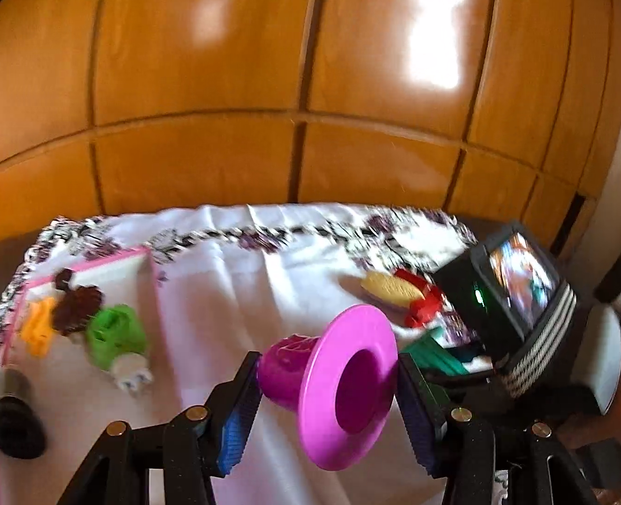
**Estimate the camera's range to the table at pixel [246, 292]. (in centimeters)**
Maybe 29.9 cm.

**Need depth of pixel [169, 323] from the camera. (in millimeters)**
245 mm.

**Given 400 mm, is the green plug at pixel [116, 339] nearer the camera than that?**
yes

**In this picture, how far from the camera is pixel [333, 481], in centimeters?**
Depth: 14.5 cm.

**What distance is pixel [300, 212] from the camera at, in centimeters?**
The depth is 47.8 cm.

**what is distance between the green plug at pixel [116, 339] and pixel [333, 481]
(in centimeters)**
My estimate is 18.8 cm.

